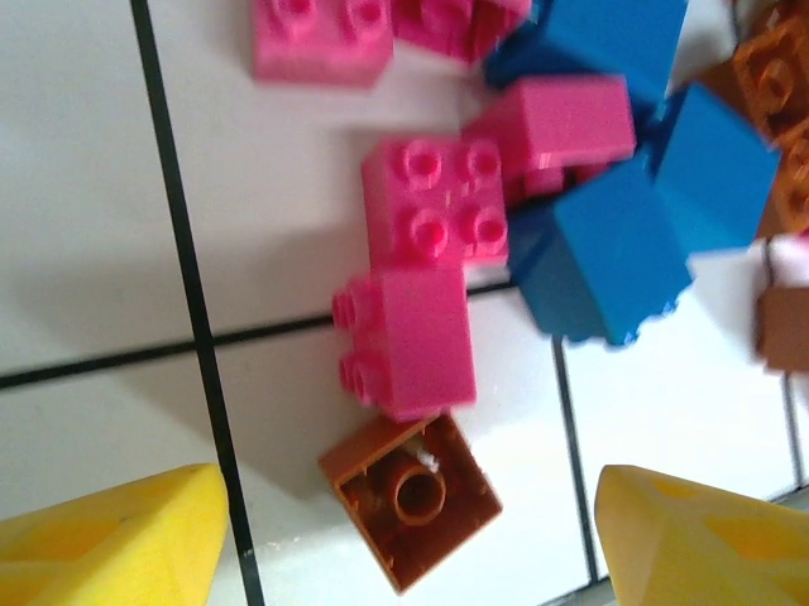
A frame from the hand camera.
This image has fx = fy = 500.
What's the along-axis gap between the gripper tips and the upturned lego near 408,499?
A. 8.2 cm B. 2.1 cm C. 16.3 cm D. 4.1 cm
B
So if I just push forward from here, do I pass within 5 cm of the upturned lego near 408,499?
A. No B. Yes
B
